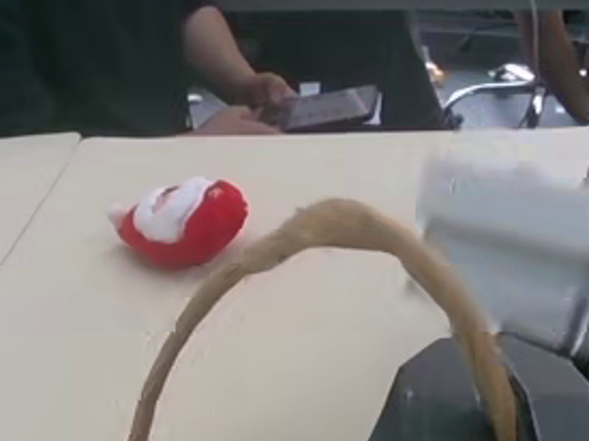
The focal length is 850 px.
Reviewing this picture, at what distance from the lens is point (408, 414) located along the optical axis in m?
0.07

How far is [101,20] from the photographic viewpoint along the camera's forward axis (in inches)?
37.94

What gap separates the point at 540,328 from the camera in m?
0.19

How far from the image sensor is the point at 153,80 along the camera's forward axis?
3.297 feet

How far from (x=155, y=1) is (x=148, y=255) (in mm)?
542

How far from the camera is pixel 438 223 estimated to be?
211mm

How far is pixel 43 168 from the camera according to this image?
0.72 m

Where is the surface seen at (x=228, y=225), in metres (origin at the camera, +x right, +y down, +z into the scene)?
(-0.039, 0.004, 0.529)

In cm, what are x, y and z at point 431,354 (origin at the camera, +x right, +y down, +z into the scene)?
(1.4, 1.3, 8.2)

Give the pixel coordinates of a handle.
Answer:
(191, 315)

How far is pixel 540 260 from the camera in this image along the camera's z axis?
0.20 meters

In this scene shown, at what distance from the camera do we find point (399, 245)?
8.1 centimetres
